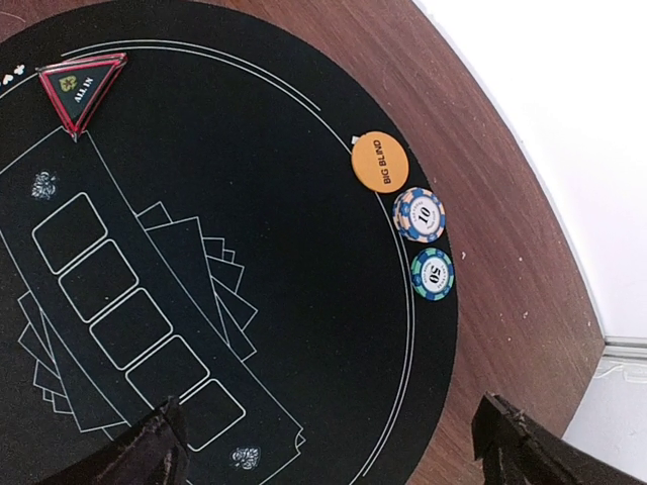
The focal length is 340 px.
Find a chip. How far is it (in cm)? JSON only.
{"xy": [432, 268], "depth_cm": 25.6}
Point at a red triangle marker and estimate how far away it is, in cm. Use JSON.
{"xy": [77, 85], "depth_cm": 17.0}
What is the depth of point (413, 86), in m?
0.284
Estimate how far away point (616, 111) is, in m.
0.242
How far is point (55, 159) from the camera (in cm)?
16.7
